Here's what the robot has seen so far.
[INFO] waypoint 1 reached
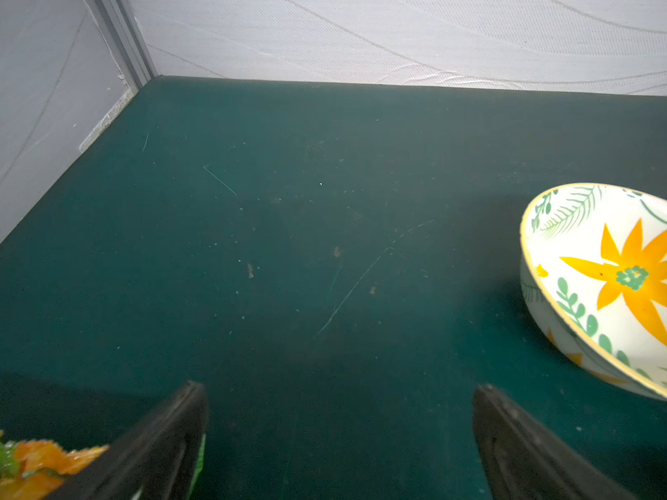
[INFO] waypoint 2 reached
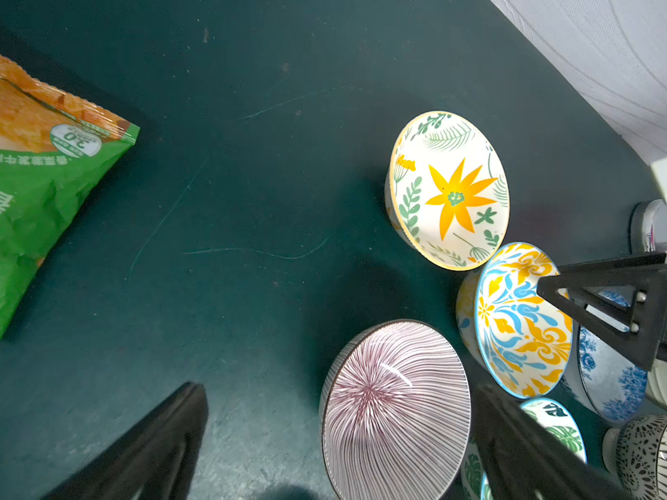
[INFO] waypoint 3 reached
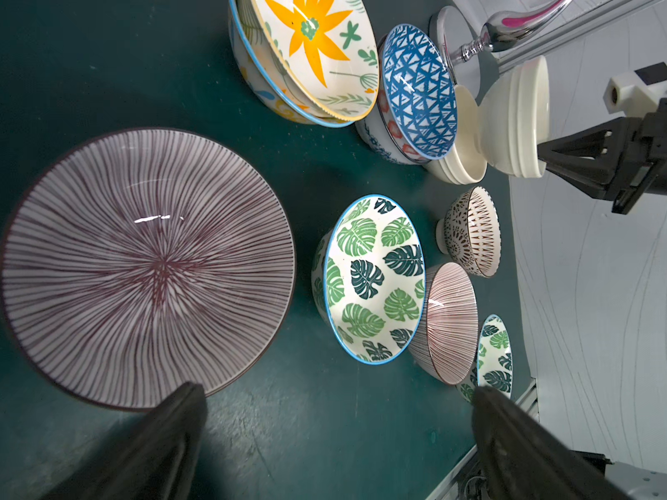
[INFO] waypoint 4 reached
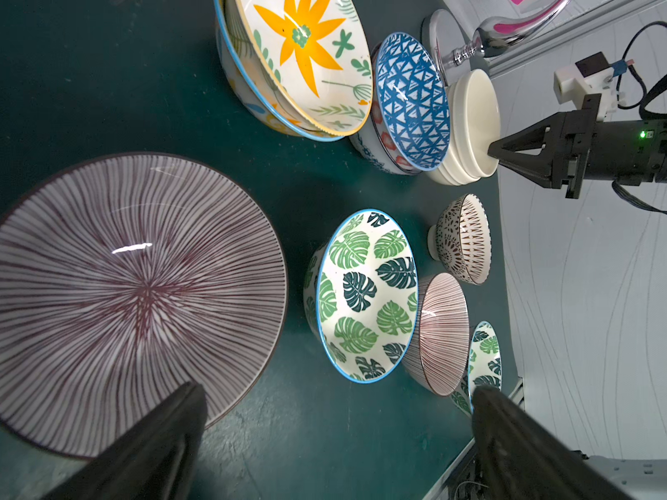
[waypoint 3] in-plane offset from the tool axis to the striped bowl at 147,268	left by 4.0 in; up by 0.4 in
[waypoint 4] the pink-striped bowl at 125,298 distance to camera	5.5 in
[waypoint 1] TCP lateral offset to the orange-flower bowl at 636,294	right by 7.3 in
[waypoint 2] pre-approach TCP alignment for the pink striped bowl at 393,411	right by 1.7 in; down by 4.8 in
